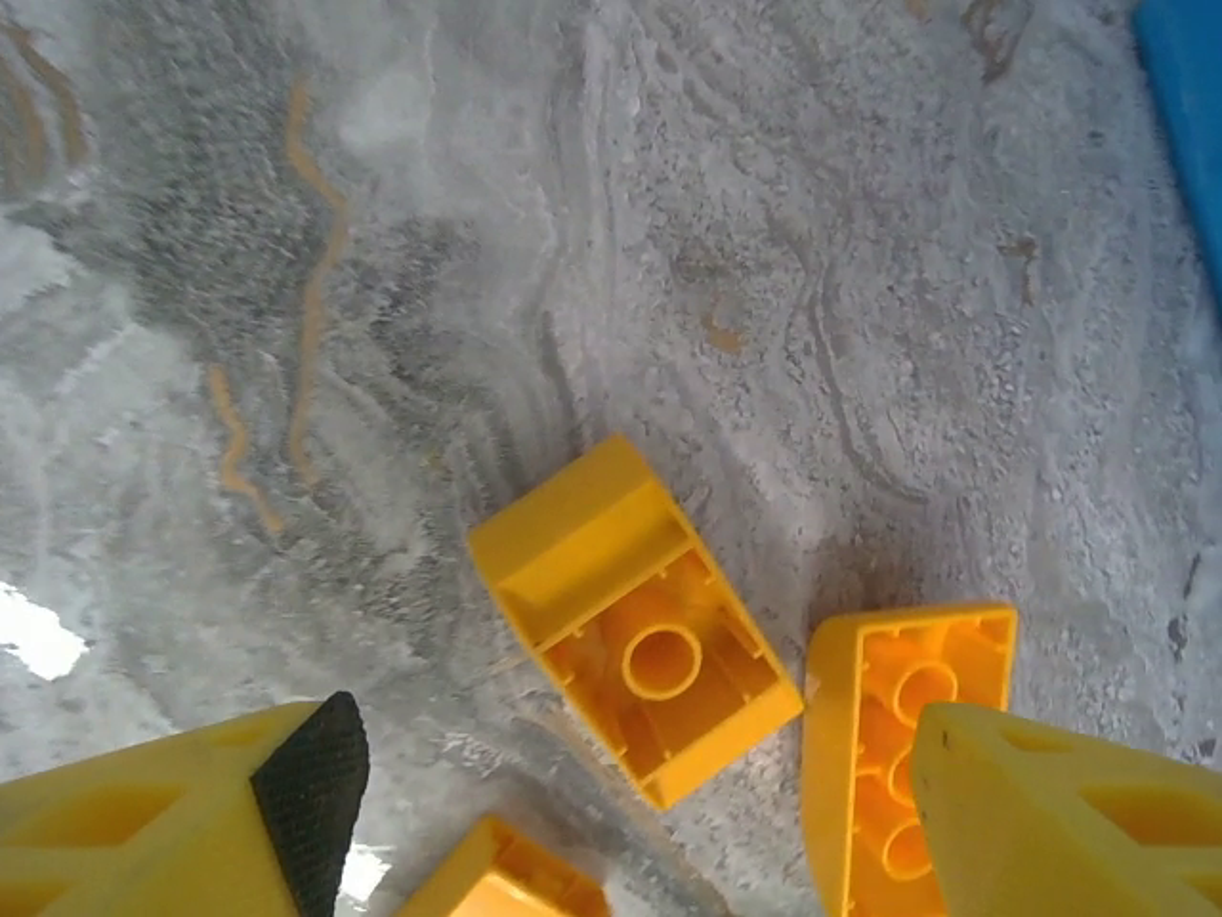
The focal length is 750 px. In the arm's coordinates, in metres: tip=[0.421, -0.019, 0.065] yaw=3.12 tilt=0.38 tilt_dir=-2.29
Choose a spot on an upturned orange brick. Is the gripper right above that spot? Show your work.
Upturned orange brick: pixel (636, 621)
Where the gripper would land: (585, 647)
Error right in the picture ~ 0.008 m
Error up in the picture ~ 0.004 m
Picture right, in the arm's axes = (cos(yaw), sin(yaw)) = (cos(3.12), sin(3.12)) = (-1.000, 0.022)
Picture up, in the arm's axes = (-sin(yaw), cos(yaw)) = (-0.022, -1.000)
Move = error right * picture right + error up * picture up = 0.008 * (-1.000, 0.022) + 0.004 * (-0.022, -1.000) = (-0.008, -0.004) m
Goal = tip + move = (0.421, -0.019) + (-0.008, -0.004) = (0.413, -0.023) m
Distance to move = sqrt((-0.008)**2 + (-0.004)**2) = 0.009 m
Lined up (within 0.02 m)? 0.009 < 0.02, so yes
